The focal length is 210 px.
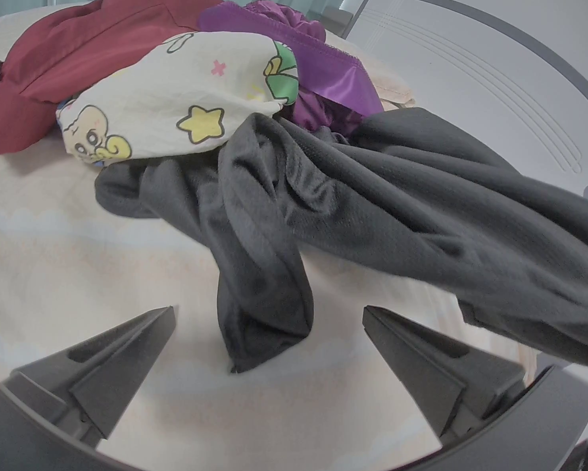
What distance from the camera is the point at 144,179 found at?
0.09 meters

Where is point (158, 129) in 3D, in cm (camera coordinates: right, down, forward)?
(-6.8, -5.2, 8.1)

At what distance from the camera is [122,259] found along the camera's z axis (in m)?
0.09

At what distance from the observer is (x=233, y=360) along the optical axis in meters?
0.09

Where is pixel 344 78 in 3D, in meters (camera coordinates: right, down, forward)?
(0.041, -0.114, 0.126)

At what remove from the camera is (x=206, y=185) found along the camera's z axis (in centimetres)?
9.9

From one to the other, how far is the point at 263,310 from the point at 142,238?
79mm

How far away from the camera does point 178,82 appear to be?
0.227 feet

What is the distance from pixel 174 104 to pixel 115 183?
0.193 feet

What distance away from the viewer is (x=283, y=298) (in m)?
0.10

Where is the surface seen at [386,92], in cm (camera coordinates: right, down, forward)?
(30.1, -42.6, 52.2)

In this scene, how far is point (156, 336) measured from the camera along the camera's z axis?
0.07 metres

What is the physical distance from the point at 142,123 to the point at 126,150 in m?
0.02

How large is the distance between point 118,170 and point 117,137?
20 millimetres

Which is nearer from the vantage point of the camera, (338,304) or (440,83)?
(338,304)

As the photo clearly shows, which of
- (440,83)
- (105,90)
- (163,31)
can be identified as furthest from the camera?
(440,83)

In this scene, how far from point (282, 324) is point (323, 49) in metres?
0.18

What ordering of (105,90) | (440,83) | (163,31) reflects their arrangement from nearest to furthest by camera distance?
1. (105,90)
2. (163,31)
3. (440,83)

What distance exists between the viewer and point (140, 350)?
2.35 inches

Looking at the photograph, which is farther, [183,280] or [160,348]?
[183,280]

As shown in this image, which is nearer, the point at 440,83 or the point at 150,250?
the point at 150,250

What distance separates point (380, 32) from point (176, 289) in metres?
1.08

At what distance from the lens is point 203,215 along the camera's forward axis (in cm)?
9.3
